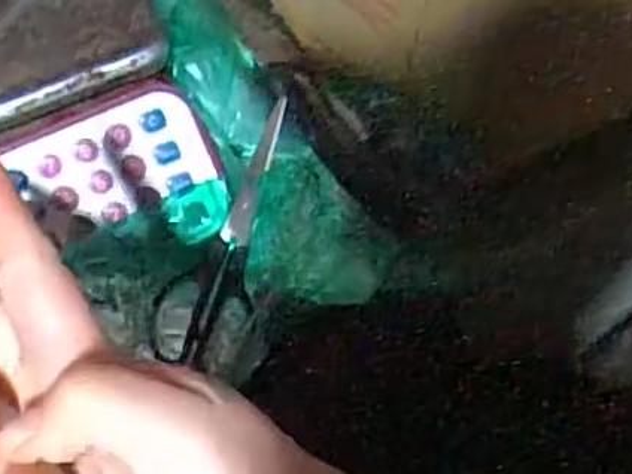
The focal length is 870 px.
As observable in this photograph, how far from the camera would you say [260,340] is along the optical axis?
0.46 m

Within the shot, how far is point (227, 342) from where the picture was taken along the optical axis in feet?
1.47

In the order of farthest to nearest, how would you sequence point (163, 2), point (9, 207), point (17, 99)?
point (163, 2) → point (17, 99) → point (9, 207)

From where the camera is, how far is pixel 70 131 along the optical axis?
447 mm

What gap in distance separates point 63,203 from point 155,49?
0.304 feet

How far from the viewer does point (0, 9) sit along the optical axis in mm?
457

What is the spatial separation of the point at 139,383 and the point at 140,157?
26.2cm

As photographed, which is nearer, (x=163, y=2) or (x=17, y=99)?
(x=17, y=99)

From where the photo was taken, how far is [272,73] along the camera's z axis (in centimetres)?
50.7

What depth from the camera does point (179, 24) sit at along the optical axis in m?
0.47

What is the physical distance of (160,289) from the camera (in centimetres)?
44.4

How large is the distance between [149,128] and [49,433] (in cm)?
27.2

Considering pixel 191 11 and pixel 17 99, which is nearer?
pixel 17 99

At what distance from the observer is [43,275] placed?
23.4 cm

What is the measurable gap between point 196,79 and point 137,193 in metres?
0.07

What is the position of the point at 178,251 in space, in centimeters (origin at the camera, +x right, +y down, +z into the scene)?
(-7.3, 0.7, 45.4)

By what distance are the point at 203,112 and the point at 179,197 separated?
1.90 inches

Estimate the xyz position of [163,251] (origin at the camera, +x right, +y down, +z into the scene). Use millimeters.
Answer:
(-80, 7, 454)

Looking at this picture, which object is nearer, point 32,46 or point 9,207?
point 9,207

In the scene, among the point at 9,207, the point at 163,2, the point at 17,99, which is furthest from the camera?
the point at 163,2

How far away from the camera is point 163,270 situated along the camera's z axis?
44.9cm

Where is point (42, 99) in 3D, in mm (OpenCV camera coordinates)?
(-137, -69, 430)
